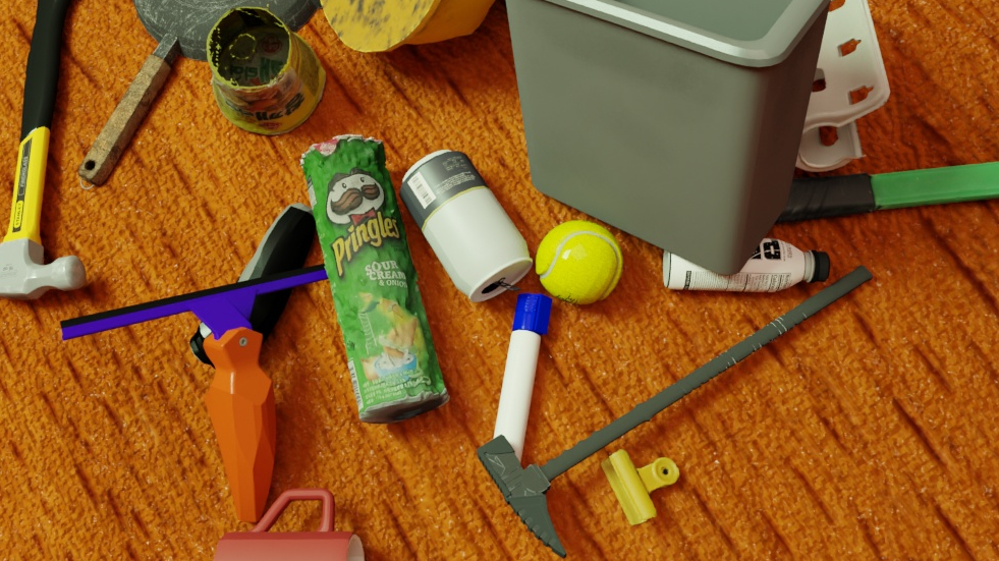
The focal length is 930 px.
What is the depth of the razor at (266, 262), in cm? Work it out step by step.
Opposite edges: (312, 213), (204, 364)
Actual size parallel to the image plane ≈ 15.2 cm
Size in the image = √((312 - 204)² + (364 - 213)²) = 186 px
Distance = focal length · actual size / size in the image = 930 · 15.2 / 186 = 76.0 cm
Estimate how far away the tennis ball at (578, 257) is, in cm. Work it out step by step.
Opposite edges: (534, 262), (622, 262)
Actual size parallel to the image plane ≈ 6.8 cm
Size in the image = 622 - 534 = 88 px
Distance = focal length · actual size / size in the image = 930 · 6.8 / 88 = 71.9 cm
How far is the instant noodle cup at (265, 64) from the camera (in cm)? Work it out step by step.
Opposite edges: (263, 7), (263, 135)
Actual size parallel to the image plane ≈ 10.7 cm
Size in the image = 135 - 7 = 128 px
Distance = focal length · actual size / size in the image = 930 · 10.7 / 128 = 77.7 cm
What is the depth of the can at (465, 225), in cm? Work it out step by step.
Opposite edges: (420, 159), (508, 289)
Actual size parallel to the image plane ≈ 12.5 cm
Size in the image = √((508 - 420)² + (289 - 159)²) = 157 px
Distance = focal length · actual size / size in the image = 930 · 12.5 / 157 = 74.0 cm
